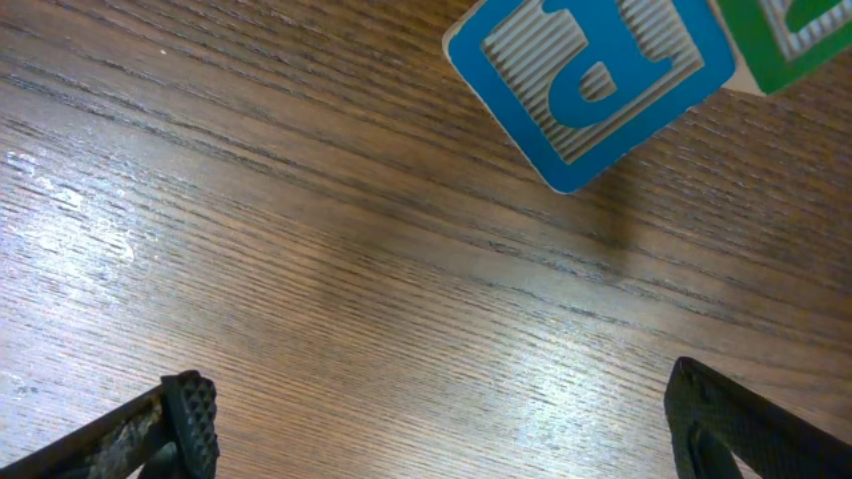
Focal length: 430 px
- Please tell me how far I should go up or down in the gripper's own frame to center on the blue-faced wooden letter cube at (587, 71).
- 6.7cm up
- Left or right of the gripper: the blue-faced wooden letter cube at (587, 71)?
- right
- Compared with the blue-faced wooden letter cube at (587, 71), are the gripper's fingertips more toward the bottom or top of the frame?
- bottom
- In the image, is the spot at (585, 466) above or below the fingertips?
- below
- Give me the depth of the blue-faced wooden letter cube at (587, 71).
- roughly 6.0cm
